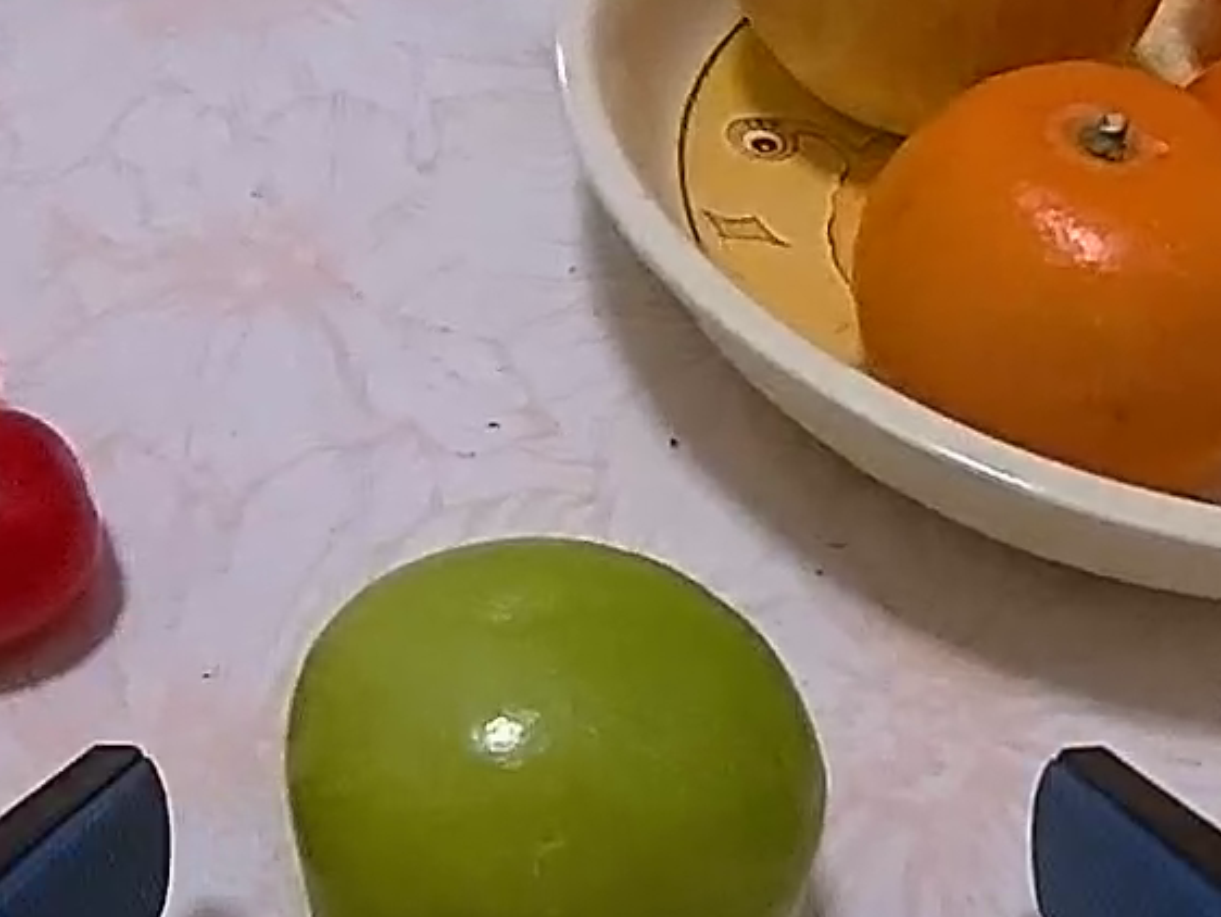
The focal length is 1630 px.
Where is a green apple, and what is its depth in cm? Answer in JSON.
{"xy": [548, 761], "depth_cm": 13.5}
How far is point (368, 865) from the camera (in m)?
0.137
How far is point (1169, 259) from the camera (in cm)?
17.8
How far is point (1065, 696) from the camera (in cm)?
19.0
